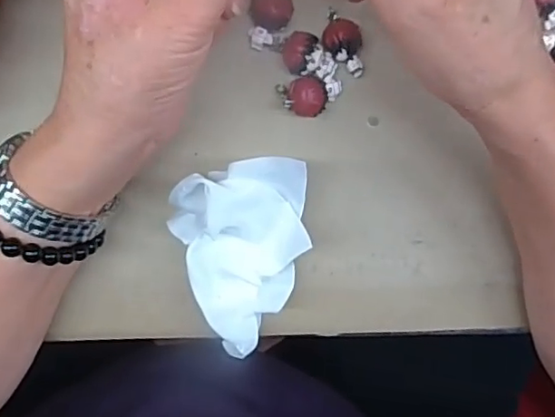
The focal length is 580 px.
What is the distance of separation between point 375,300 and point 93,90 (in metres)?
0.187

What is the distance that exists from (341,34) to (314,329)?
6.21 inches

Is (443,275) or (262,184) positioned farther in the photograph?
(443,275)

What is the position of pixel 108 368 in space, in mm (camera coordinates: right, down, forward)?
(-126, 119, 429)

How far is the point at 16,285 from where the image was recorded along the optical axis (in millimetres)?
243

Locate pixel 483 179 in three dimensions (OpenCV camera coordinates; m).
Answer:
(0.110, -0.016, 0.307)

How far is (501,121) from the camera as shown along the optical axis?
0.228 m

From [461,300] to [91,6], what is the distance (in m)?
0.241

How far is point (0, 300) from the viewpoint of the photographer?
0.800 feet

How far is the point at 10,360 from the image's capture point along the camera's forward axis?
274 millimetres

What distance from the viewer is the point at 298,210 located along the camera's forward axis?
0.278 metres

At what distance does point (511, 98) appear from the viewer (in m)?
0.222

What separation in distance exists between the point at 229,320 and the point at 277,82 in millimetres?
126

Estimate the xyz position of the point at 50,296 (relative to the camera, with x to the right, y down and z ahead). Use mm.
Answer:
(-107, 42, 270)

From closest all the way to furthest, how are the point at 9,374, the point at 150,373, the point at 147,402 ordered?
the point at 9,374 < the point at 147,402 < the point at 150,373

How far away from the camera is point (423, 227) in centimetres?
31.1

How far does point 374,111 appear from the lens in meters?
0.303

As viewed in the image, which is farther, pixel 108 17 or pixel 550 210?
pixel 550 210

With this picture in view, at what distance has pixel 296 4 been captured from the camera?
0.963 ft

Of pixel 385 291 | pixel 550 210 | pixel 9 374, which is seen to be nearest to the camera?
pixel 550 210

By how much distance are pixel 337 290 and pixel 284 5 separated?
15.0 centimetres

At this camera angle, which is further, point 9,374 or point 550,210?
point 9,374

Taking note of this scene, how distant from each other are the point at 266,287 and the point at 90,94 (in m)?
0.137
